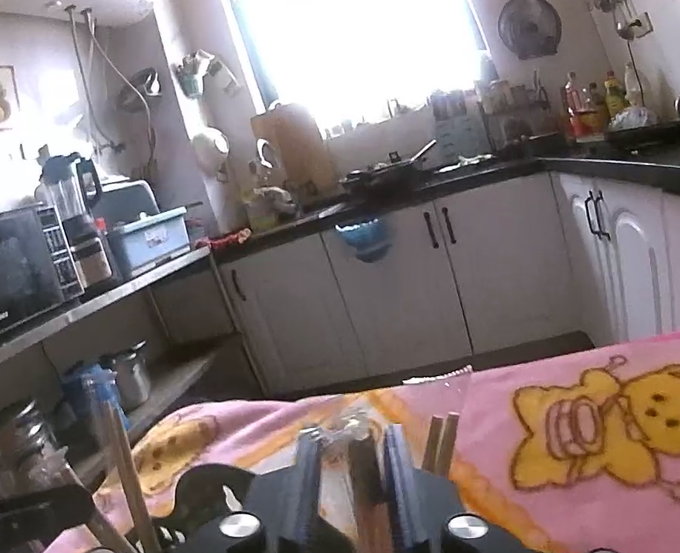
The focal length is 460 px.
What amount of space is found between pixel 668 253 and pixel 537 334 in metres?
0.947

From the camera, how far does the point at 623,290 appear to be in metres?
0.931

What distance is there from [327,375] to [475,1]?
70.35 inches

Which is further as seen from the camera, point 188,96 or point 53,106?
point 188,96

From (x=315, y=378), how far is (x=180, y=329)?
61.0cm

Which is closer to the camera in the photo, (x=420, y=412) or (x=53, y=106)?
(x=420, y=412)

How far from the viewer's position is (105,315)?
1581mm

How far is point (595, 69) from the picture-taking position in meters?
1.651

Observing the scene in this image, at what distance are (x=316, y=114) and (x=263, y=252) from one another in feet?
2.828

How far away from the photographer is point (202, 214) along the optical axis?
1.934m

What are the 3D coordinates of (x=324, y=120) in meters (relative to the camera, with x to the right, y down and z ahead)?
(-0.080, -0.770, 2.152)

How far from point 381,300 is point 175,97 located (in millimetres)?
1304

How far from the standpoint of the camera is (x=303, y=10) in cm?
205.1

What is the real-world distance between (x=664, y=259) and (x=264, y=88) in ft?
6.716

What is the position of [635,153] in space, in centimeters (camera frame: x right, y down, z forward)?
(57.6, -26.0, 74.2)

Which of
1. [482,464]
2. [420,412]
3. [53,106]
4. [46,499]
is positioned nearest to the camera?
[46,499]

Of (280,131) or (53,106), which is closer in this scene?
(53,106)

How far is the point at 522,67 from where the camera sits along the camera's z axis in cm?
176.4

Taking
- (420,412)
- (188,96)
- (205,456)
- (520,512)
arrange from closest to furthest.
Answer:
(520,512)
(420,412)
(205,456)
(188,96)

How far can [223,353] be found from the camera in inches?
65.74

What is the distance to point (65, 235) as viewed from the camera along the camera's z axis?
1110 mm

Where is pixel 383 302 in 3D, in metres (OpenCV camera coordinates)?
(0.156, 0.091, 1.633)

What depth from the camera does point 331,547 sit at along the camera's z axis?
158mm
